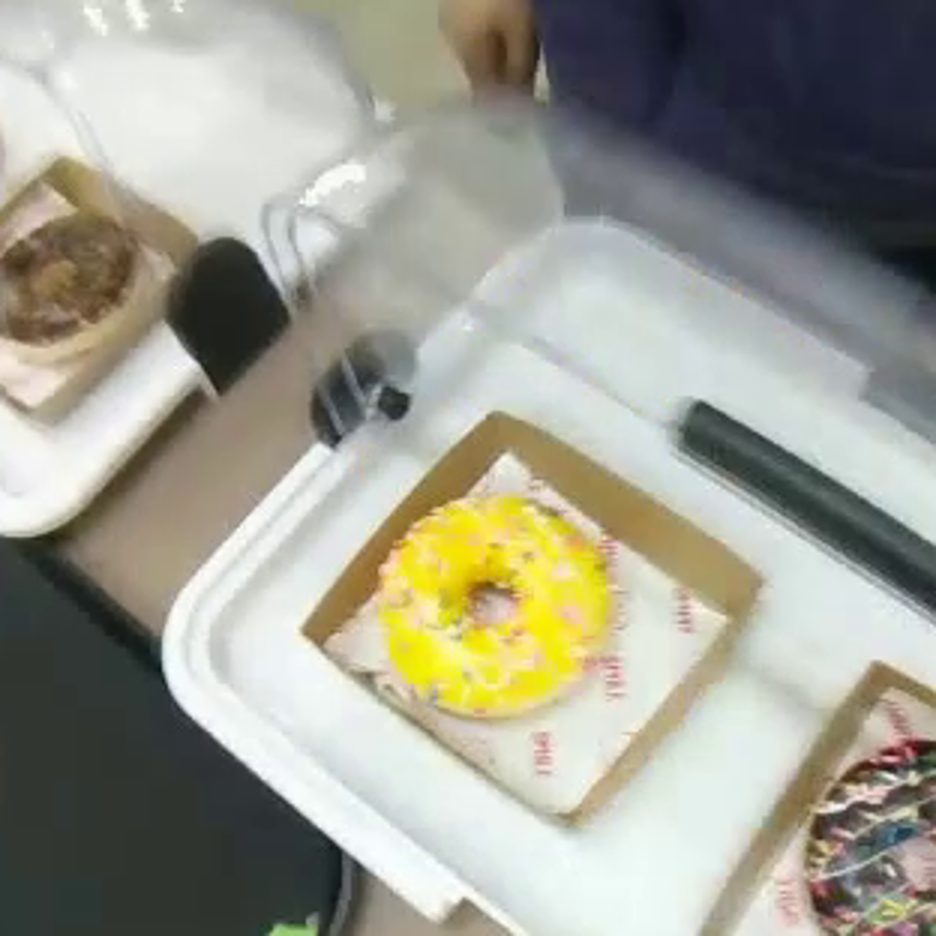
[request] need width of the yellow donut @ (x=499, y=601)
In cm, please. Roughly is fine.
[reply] approximately 8 centimetres
